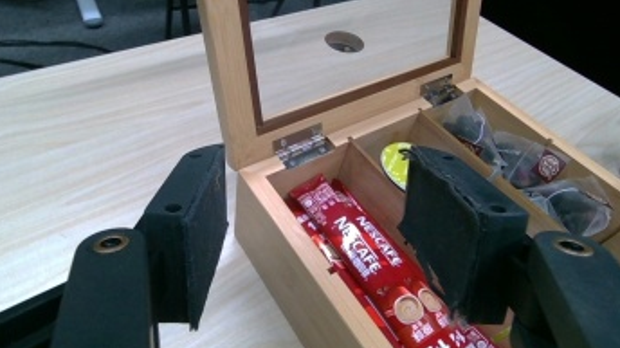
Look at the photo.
Based on the photo, is the silver hinge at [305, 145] too wide to grip with fingers that open to 3 cm? Answer in JSON.
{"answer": false}
Please state how far the silver hinge at [305, 145] has to travel left/right, up/down and forward/back, in directions relative to the camera, to get to the lid at [278, 62]. Give it in cm. Roughly is fine. Use signs: + is right and down and forward. Answer in JSON.
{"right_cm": -2, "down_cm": -5, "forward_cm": -2}
